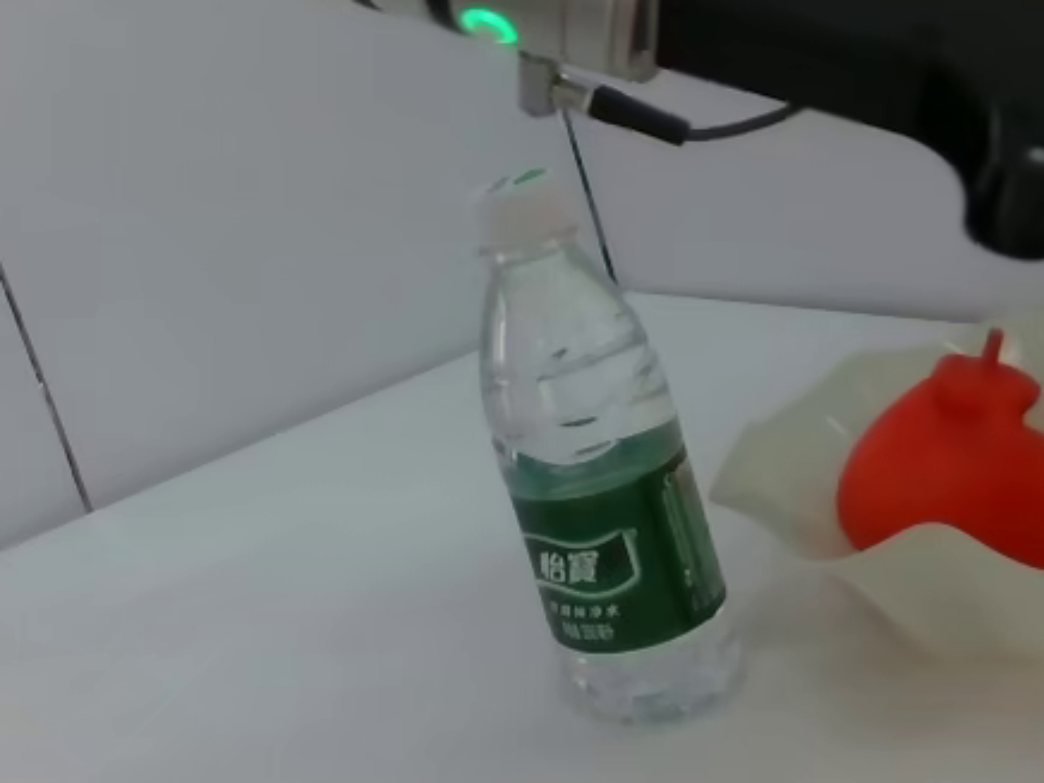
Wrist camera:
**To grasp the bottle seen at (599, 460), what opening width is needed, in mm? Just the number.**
59

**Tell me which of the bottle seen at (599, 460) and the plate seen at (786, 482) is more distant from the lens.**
plate

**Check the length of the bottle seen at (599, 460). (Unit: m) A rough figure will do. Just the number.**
0.18

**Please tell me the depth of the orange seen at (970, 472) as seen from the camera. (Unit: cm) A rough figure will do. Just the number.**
47

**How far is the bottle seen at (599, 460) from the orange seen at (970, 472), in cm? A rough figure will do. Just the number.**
12

